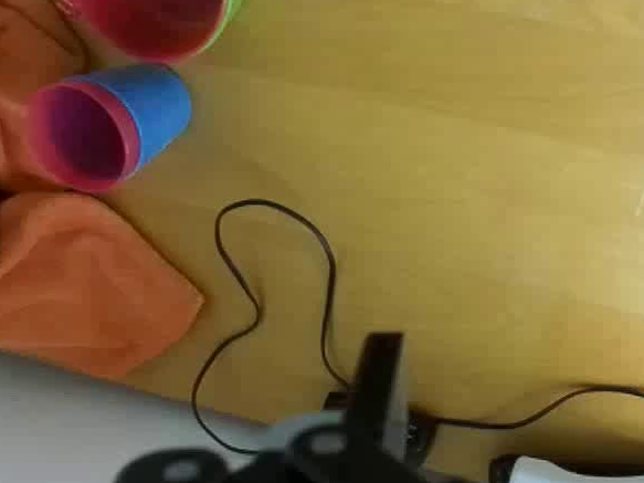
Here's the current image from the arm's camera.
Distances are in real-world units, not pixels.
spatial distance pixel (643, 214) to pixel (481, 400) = 0.224 m
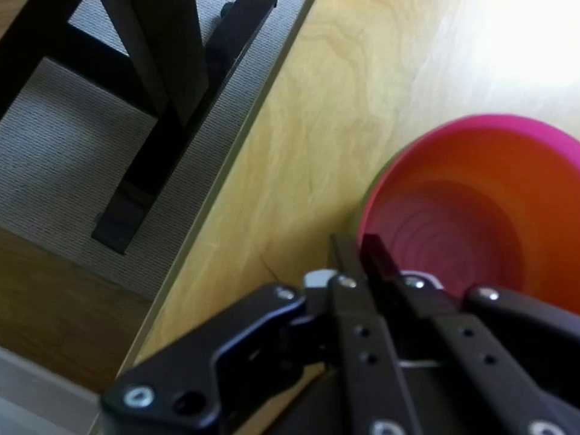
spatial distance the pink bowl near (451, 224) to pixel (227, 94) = 0.872 m
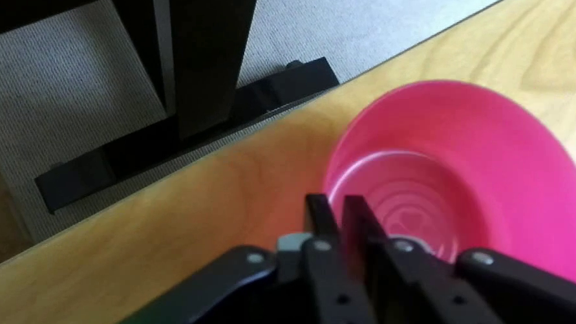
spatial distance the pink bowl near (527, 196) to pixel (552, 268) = 0.031 m
